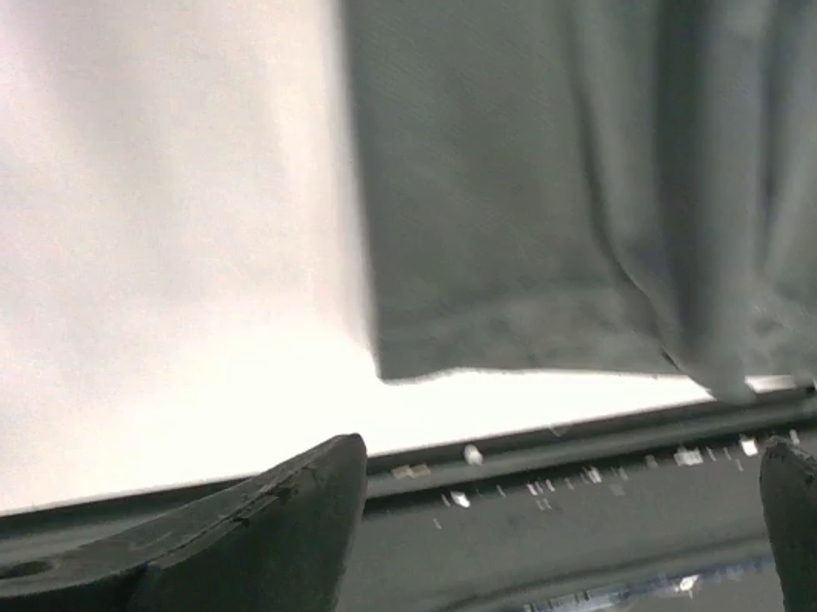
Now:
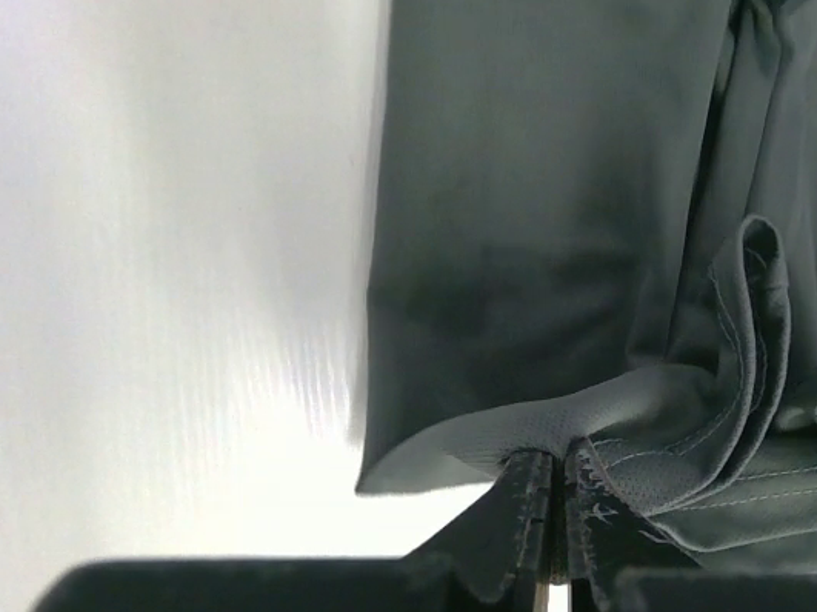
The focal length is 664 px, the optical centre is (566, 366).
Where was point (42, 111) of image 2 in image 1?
out of view
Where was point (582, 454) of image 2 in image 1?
on the gripper
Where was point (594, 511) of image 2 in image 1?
on the gripper
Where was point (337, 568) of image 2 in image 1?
on the gripper
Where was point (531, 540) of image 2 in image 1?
on the gripper
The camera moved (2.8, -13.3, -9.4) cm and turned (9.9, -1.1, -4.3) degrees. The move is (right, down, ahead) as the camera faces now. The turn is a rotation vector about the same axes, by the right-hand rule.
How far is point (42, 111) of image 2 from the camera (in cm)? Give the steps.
Match in image 1: out of view, so can't triangulate
Depth by eye ≈ 20.6 cm
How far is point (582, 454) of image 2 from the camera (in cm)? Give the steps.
Match in image 1: it moves with the camera, so can't triangulate
Depth by eye ≈ 13.0 cm
